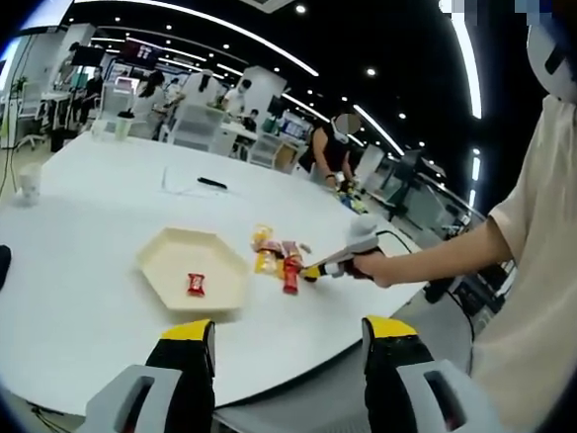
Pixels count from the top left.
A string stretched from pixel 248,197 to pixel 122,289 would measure 0.609 m.
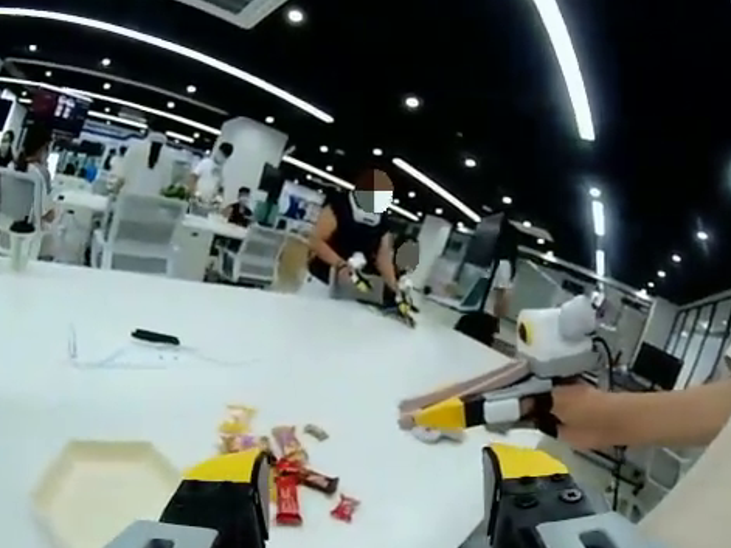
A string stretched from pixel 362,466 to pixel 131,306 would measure 0.716 m.
